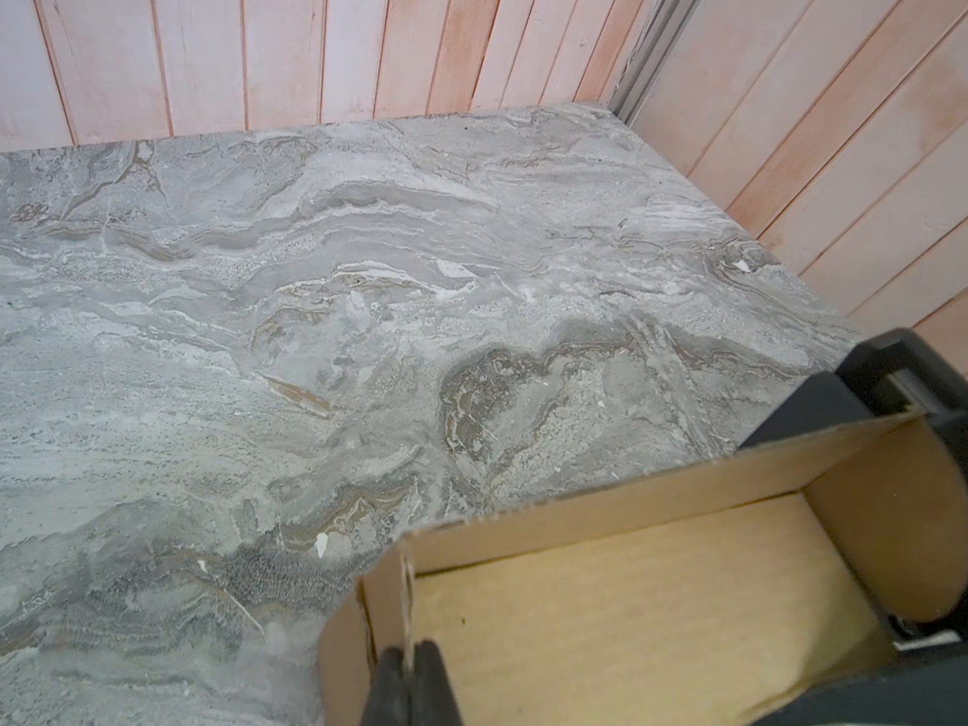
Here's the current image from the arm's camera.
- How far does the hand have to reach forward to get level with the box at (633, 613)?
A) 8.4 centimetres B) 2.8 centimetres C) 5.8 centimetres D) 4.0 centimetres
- B
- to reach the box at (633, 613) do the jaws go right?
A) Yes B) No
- A
